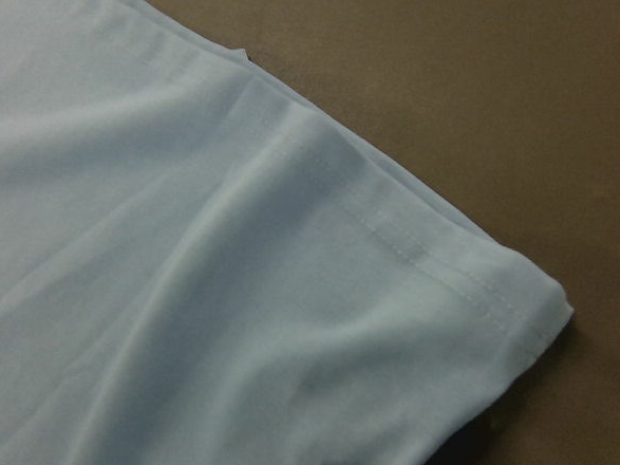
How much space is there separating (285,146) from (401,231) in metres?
0.060

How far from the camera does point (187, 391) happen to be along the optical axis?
0.599 feet

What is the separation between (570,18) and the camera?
0.589ft

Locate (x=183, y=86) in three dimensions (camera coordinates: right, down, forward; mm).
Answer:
(-58, -67, 224)

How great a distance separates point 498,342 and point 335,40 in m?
0.138

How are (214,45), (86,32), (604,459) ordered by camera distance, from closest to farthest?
1. (604,459)
2. (214,45)
3. (86,32)

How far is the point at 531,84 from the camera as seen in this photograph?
177mm

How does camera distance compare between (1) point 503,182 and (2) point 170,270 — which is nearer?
(1) point 503,182

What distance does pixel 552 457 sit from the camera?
0.468ft

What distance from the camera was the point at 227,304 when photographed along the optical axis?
0.614 feet

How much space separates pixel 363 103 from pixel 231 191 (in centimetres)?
6.4

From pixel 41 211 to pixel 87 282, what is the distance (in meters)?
0.048

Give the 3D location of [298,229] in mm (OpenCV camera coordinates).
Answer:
(-4, -1, 187)

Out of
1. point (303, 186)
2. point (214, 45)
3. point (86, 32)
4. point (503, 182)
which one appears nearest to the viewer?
point (503, 182)

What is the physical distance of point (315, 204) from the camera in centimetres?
18.8

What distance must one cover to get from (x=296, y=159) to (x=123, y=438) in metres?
0.126

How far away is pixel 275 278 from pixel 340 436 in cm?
6.0

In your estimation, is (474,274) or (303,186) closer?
(474,274)

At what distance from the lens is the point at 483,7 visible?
7.55 inches

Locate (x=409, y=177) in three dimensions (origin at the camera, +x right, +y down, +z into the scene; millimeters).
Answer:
(37, -21, 181)

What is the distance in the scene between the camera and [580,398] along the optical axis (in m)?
0.145

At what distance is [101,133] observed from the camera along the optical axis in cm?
23.1

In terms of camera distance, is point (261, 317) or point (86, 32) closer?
point (261, 317)
